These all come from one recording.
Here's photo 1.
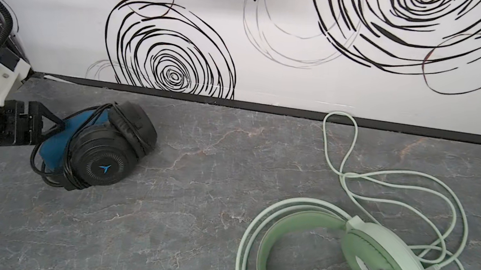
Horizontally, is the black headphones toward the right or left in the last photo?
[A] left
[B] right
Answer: A
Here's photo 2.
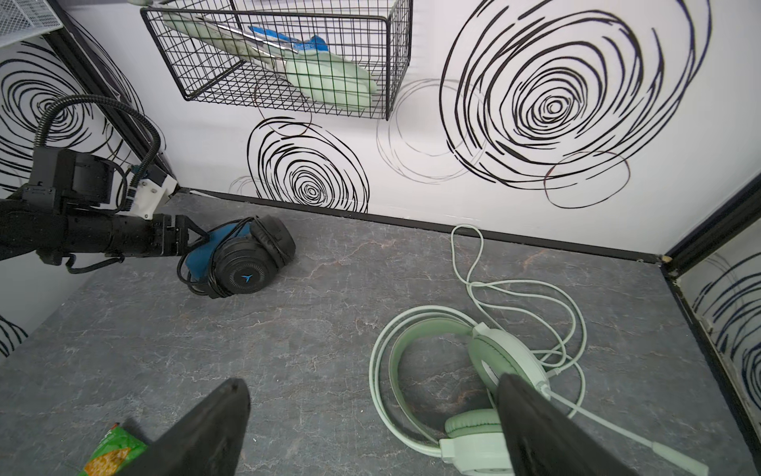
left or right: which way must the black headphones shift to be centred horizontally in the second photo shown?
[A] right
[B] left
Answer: A
